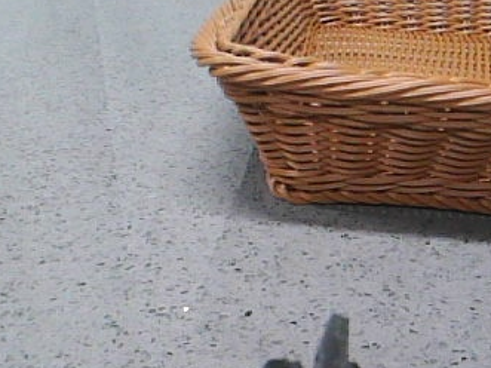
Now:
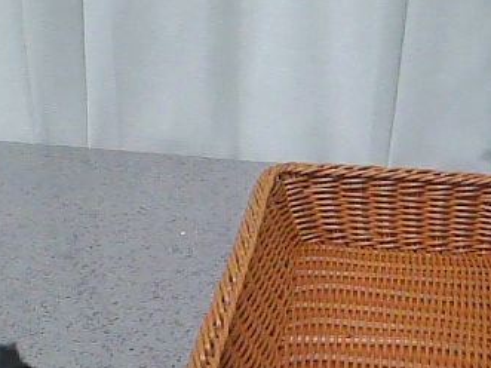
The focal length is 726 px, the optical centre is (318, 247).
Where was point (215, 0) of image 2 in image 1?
out of view
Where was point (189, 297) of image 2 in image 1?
hidden
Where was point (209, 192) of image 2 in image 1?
out of view
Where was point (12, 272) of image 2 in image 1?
[11, 38]
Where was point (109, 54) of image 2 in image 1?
out of view
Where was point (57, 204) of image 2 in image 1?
out of view
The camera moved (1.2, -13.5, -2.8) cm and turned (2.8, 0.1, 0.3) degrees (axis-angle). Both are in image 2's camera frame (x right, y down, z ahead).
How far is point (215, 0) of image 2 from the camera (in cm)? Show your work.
In image 1: out of view, so can't triangulate
Depth ≈ 70.2 cm
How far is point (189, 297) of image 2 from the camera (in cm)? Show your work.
In image 1: hidden, so can't triangulate
Depth ≈ 51.9 cm
